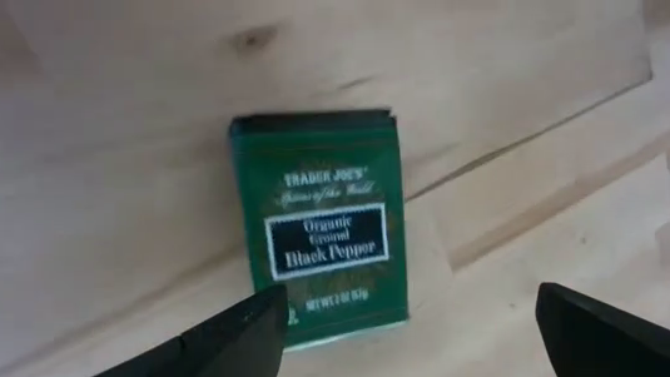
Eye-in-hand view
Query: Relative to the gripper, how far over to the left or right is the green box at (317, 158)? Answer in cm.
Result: Left: 3.0 centimeters
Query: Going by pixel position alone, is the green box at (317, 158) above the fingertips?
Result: Yes
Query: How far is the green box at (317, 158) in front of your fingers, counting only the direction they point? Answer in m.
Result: 0.039 meters
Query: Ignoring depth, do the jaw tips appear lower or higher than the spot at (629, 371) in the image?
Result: Higher
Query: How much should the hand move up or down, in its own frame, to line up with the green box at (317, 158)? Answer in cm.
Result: Up: 3.1 centimeters
